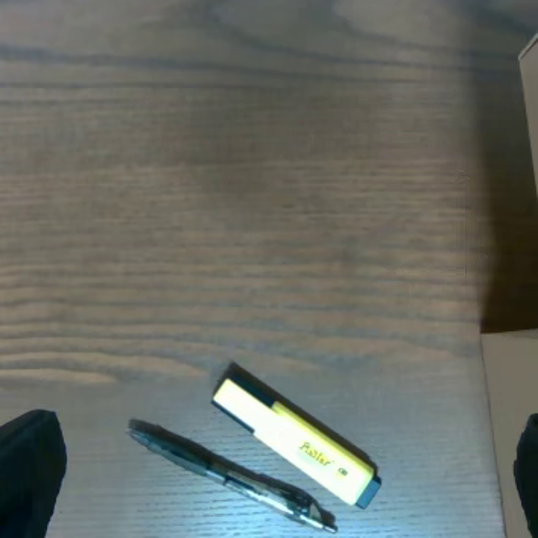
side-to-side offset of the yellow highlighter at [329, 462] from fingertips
right: 2.6cm

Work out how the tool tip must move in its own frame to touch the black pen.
left: 0.5cm, down: 19.2cm, forward: 14.2cm

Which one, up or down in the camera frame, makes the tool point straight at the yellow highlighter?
down

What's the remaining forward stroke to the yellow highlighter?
14.7cm

